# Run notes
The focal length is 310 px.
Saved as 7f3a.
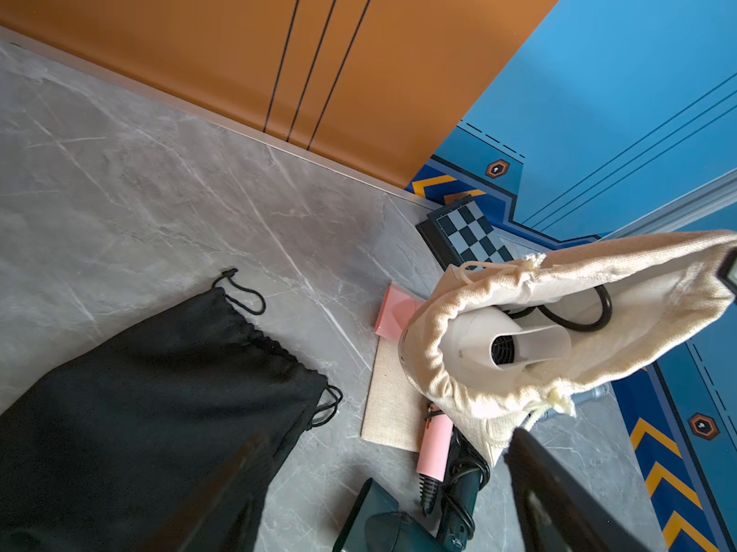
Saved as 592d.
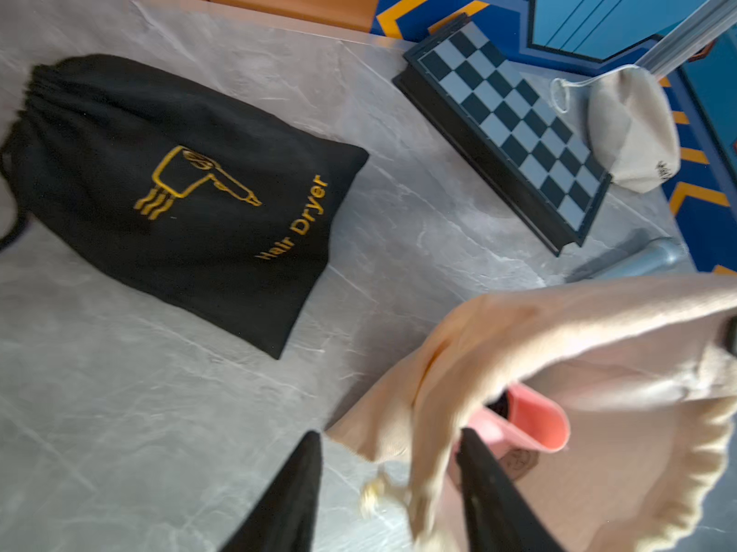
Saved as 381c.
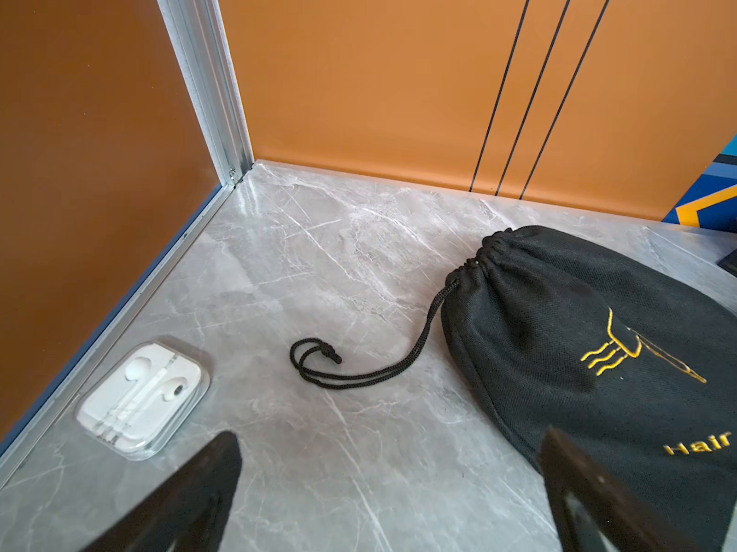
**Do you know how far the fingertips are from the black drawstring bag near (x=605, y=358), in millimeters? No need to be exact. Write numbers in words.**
One hundred forty-six millimetres.

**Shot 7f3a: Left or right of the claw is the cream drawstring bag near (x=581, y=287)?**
Right.

